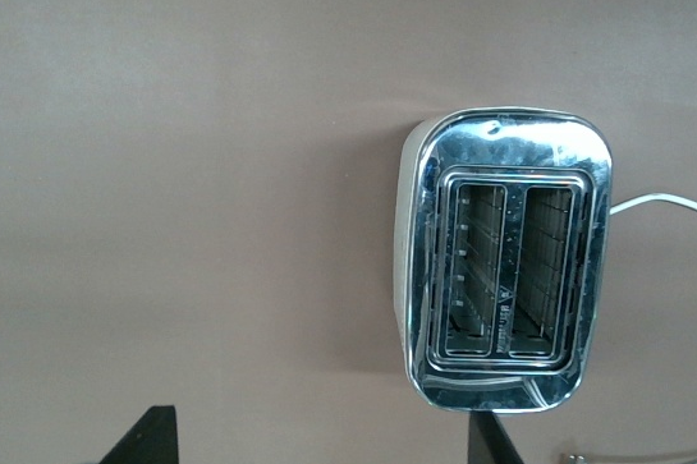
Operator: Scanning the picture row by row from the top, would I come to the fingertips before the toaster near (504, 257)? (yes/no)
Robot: No.
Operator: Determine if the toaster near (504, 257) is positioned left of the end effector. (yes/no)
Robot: no
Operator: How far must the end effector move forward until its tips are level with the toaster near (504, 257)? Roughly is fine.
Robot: Roughly 23 centimeters.
